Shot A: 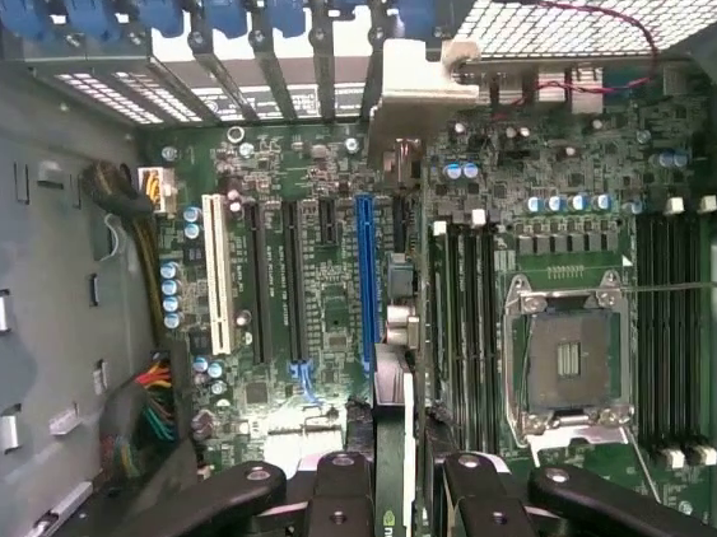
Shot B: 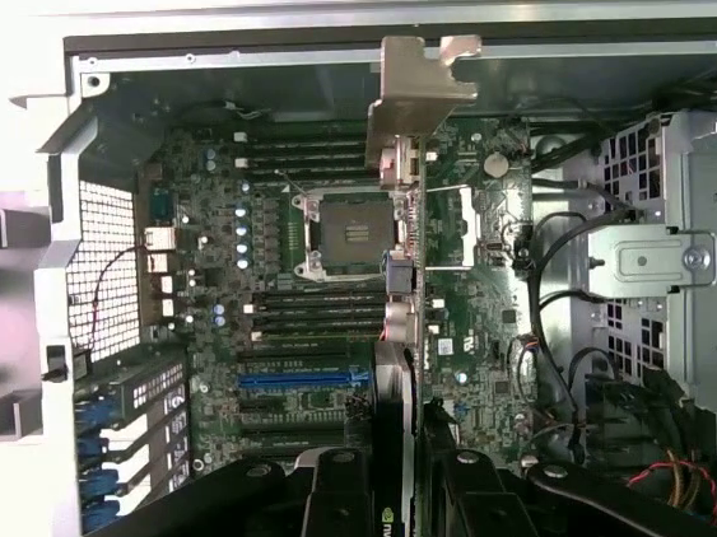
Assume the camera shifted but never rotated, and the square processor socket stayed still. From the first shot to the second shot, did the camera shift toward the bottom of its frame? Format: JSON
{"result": "yes"}
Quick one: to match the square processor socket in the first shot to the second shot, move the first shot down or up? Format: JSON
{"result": "up"}
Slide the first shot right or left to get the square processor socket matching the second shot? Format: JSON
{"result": "left"}
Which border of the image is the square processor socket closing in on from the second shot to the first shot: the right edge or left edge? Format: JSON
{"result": "right edge"}
